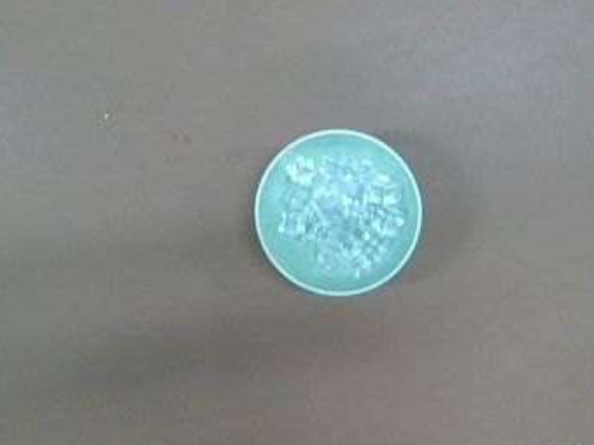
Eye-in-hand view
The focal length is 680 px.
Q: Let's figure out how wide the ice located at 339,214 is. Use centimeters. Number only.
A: 11.1
